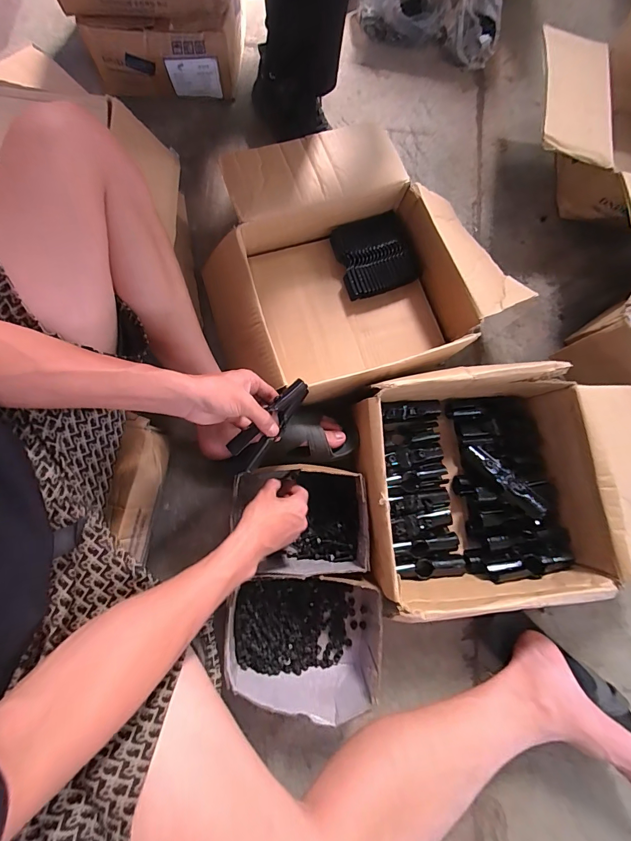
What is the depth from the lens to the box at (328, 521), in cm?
57.4
